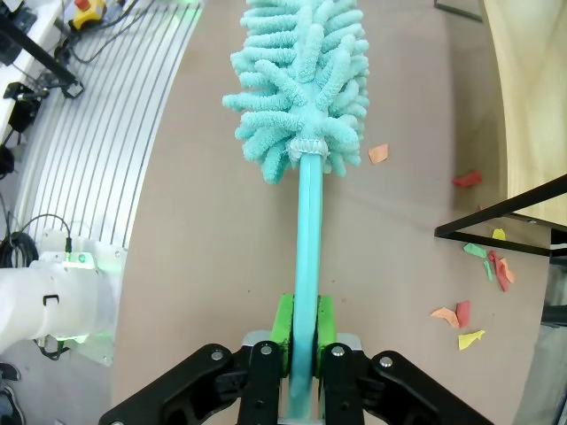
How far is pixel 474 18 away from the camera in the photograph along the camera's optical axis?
408mm

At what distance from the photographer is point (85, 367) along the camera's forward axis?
61.5 cm

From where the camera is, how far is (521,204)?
186 millimetres

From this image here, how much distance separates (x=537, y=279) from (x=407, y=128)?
28.7cm

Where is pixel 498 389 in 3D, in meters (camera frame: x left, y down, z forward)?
(-0.300, 0.235, 0.327)

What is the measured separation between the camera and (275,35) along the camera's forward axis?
0.145 meters

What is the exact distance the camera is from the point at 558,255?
0.332m

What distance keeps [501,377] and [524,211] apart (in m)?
0.277

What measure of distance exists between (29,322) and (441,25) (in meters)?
0.783

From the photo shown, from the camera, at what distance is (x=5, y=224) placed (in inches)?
23.04

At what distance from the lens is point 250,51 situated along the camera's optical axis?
0.147m

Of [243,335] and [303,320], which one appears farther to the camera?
[243,335]

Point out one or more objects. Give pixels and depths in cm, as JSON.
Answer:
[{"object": "flat smooth teal plastic handle", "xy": [306, 266], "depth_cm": 13.6}]

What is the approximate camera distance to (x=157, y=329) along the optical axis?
386mm

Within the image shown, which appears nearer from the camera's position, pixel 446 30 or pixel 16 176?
pixel 446 30

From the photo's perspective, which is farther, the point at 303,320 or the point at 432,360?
the point at 432,360

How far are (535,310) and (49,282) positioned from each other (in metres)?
0.725

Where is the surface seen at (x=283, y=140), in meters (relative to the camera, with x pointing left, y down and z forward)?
(-0.001, -0.037, 0.147)
